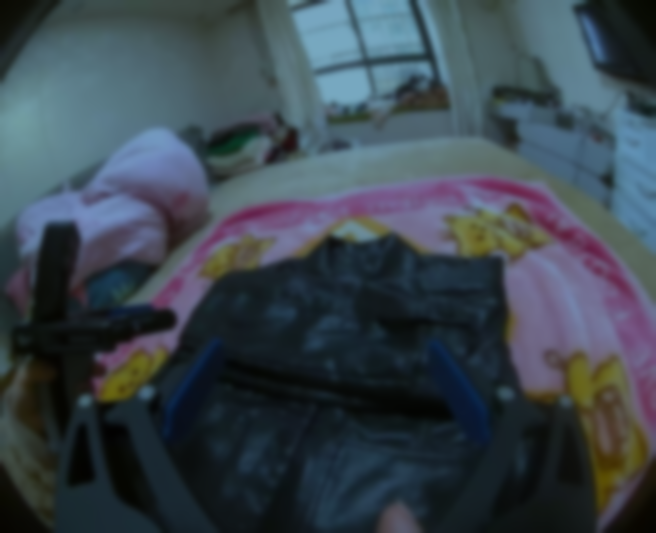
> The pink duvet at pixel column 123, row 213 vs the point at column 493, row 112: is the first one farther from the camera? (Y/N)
N
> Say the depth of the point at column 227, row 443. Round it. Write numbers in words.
nineteen centimetres
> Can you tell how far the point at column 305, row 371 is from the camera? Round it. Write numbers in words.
twenty-three centimetres
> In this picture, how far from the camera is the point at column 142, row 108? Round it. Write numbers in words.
one hundred forty centimetres
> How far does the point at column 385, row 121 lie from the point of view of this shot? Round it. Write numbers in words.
two hundred thirty-eight centimetres
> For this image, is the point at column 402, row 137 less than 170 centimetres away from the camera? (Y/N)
N
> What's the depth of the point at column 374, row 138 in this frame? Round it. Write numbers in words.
two hundred fifty-two centimetres
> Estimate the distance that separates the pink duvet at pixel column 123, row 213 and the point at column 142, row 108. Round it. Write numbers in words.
one hundred seventy-seven centimetres
